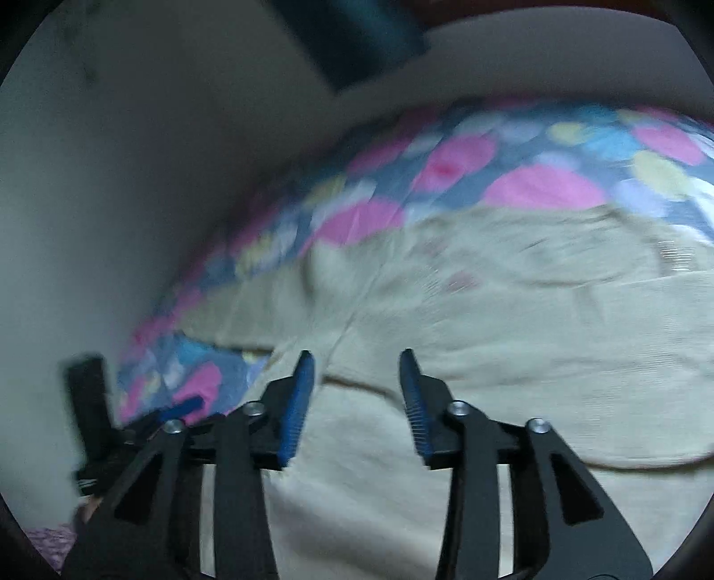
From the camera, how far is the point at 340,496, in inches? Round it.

6 inches

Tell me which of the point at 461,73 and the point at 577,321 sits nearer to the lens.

The point at 577,321

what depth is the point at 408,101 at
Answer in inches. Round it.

23 inches

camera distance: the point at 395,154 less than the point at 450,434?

No

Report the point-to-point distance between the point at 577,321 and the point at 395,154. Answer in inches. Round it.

18 inches

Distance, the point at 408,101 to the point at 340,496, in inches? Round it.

31 inches

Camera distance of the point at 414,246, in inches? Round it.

11 inches

